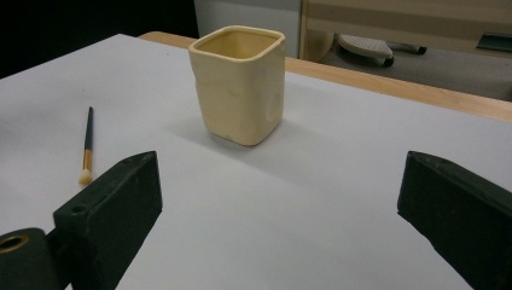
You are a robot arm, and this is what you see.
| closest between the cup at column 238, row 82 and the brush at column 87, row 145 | The cup. |
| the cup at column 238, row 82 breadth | 9.6 centimeters. |
